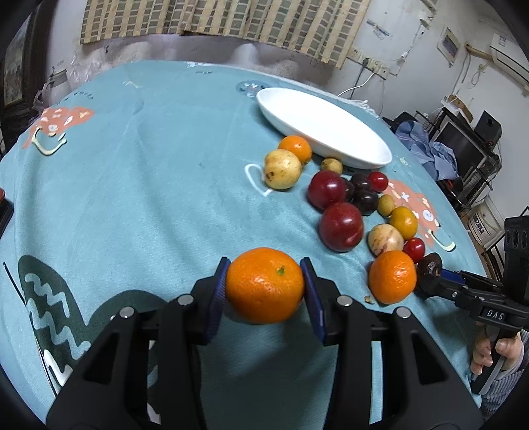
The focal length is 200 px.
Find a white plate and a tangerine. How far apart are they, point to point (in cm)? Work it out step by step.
White plate: at (335, 133), depth ≈ 34.7 cm
Tangerine: at (265, 284), depth ≈ 9.2 cm
Difference across the image ≈ 22.2 cm
Depth difference = 34.7 - 9.2 = 25.5 cm
Total distance = √(difference across the image² + depth difference²) = √(22.2² + 25.5²) = 33.8 cm
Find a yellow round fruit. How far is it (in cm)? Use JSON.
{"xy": [403, 218], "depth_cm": 19.4}
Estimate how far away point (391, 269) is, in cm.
12.7
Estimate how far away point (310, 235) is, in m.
0.172
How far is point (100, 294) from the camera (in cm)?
8.8
